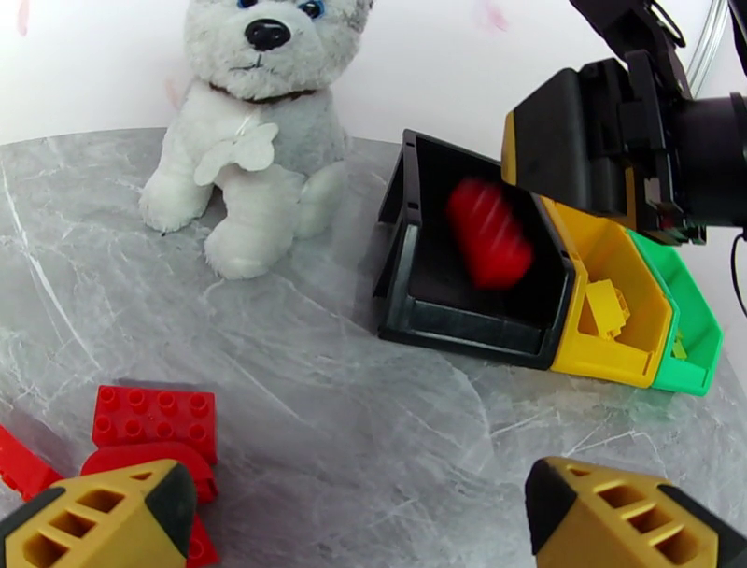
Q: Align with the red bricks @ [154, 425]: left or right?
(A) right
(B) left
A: B
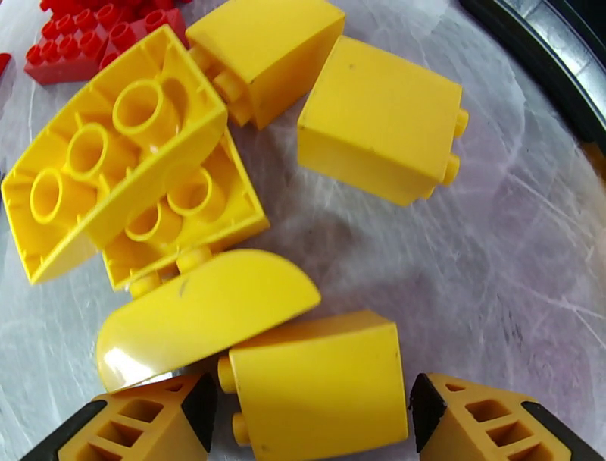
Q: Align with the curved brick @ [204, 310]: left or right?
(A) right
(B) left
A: B
